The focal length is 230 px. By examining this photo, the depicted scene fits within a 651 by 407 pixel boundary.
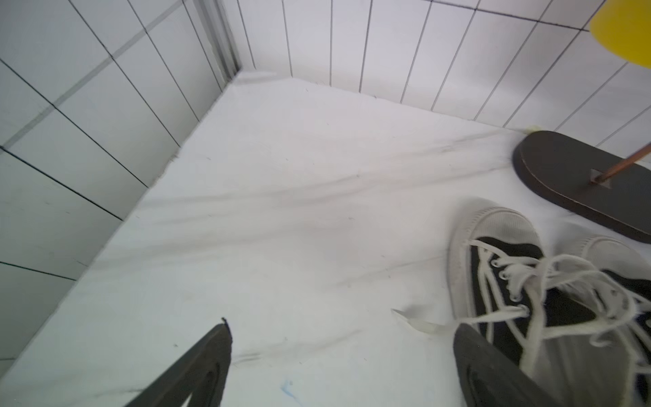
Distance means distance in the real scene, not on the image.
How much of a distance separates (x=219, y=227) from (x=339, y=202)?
148 millimetres

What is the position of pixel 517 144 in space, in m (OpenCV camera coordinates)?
(0.287, -0.087, 0.360)

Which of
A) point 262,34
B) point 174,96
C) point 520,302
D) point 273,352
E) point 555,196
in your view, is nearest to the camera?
point 520,302

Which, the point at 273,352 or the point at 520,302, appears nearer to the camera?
the point at 520,302

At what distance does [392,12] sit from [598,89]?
1.036 feet

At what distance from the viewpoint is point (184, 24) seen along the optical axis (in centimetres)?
35.3

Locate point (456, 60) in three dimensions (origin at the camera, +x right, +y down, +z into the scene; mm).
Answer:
(186, -206, 351)

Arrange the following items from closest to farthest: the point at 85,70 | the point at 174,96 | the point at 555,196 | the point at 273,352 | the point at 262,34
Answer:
the point at 273,352 → the point at 85,70 → the point at 555,196 → the point at 174,96 → the point at 262,34

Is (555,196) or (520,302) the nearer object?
(520,302)

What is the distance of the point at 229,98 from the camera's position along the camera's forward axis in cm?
37.2

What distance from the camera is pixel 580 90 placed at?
33.6 centimetres

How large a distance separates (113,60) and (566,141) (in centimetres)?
62.5

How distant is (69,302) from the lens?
0.228 metres

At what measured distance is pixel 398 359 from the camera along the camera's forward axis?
0.724 feet

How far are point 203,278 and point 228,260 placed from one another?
2.9 centimetres

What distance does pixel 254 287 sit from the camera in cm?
24.3

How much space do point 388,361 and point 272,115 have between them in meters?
0.340

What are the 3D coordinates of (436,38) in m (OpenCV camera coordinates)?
(0.149, -0.228, 0.335)

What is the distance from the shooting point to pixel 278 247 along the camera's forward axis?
0.864 feet

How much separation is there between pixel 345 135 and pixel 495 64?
9.56 inches

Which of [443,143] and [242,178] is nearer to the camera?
[242,178]

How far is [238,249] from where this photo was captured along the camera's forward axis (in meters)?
0.260

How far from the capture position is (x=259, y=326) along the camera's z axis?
0.227 meters
